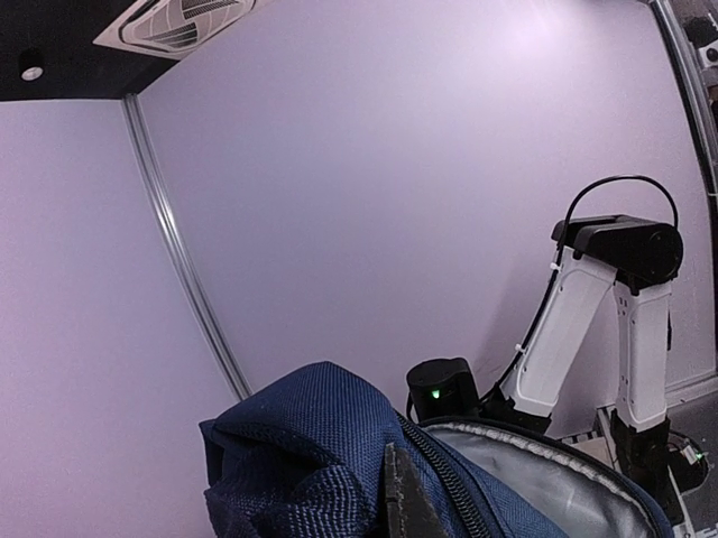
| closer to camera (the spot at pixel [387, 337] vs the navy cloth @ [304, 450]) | The navy cloth @ [304, 450]. |
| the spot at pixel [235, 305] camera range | 81.6 centimeters. |
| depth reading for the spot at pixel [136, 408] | 60.6 centimeters. |
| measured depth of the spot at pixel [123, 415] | 57.7 centimeters. |
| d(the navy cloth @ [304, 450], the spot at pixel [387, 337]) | 65.2 centimeters. |
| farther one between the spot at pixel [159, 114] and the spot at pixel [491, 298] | The spot at pixel [159, 114]. |
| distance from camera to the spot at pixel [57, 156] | 56.6 centimeters. |
